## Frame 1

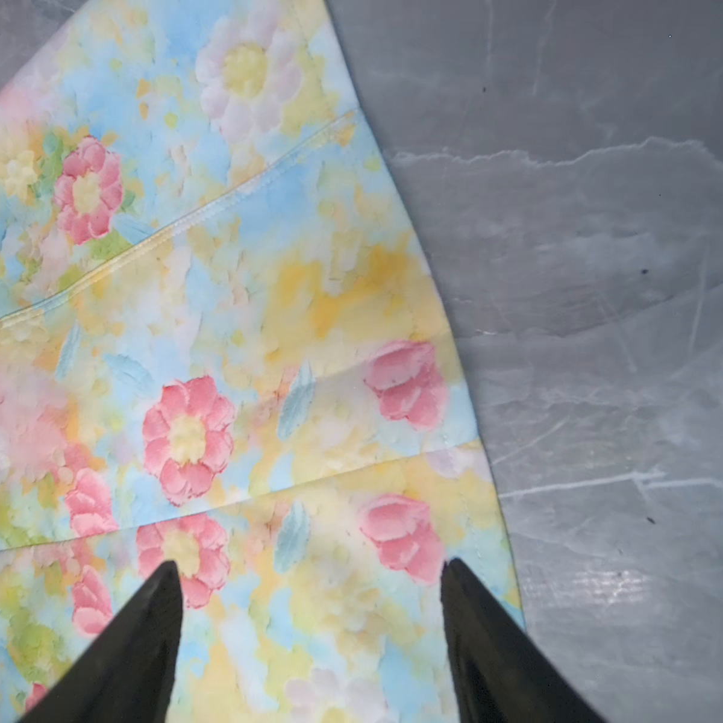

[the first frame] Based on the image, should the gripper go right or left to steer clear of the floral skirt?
right
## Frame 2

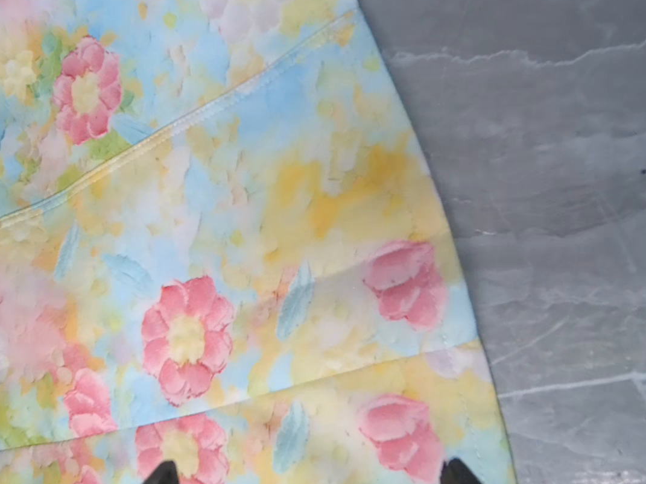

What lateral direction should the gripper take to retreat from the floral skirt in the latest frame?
right
